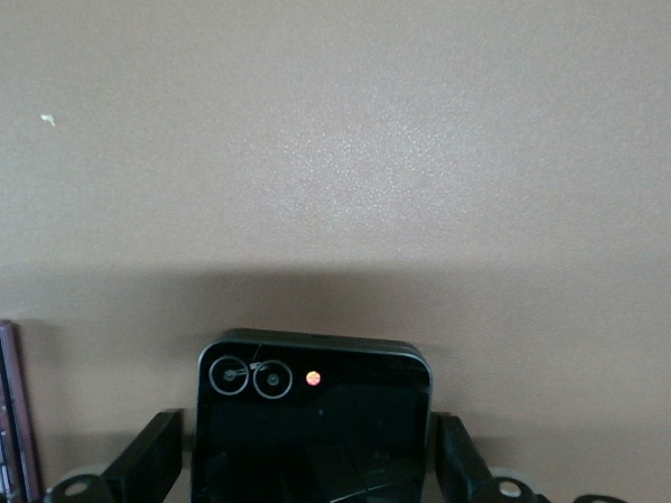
| point x=541, y=138 distance to camera | 141 mm |
| the small squarish black phone located at x=317, y=407 depth from viewpoint | 131 mm |
| point x=221, y=33 camera depth | 141 mm |
| point x=127, y=269 distance to camera | 144 mm |
